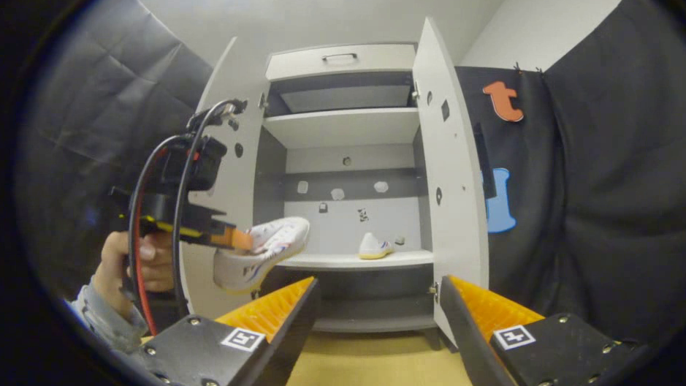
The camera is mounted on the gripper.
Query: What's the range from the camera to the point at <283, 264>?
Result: 580 millimeters
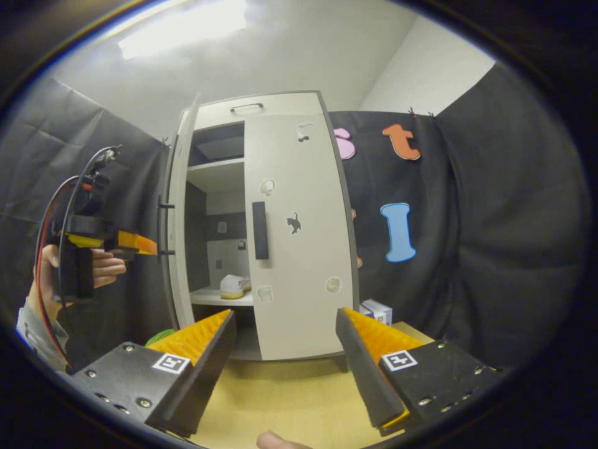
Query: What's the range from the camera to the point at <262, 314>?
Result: 431 millimeters
